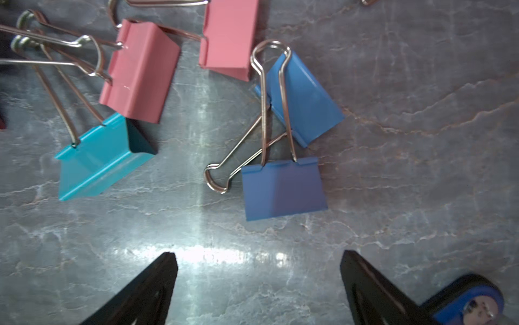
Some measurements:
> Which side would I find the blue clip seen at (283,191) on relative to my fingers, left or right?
right
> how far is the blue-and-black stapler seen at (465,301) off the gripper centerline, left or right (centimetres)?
16 to the right
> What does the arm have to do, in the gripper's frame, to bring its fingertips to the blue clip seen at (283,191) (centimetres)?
2 to the right, 2 up and 3 forward
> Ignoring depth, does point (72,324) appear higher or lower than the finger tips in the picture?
lower
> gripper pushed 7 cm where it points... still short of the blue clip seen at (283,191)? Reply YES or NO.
NO
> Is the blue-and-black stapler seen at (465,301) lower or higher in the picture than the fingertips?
lower
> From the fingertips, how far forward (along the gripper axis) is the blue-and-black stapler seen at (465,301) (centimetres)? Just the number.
2
